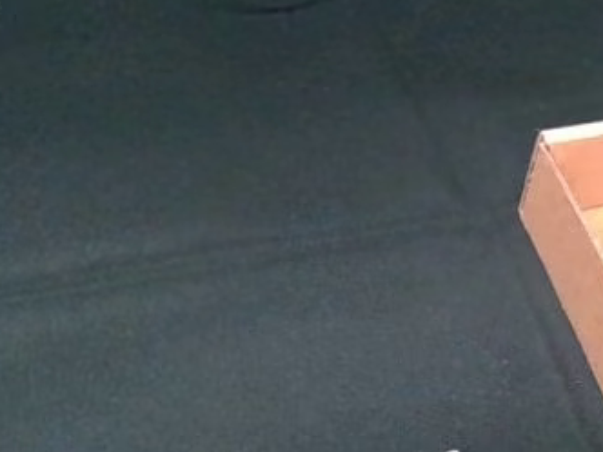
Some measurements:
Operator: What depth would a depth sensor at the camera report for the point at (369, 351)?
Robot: 22.8 centimeters
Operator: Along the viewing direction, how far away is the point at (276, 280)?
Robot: 24.8 centimeters
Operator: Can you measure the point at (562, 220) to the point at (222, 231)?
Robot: 11.8 centimeters
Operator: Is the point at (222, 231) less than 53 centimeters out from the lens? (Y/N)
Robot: Y
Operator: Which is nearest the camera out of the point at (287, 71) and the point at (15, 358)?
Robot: the point at (15, 358)
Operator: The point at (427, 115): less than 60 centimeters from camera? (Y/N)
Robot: Y
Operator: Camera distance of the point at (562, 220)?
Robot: 22.5 centimeters
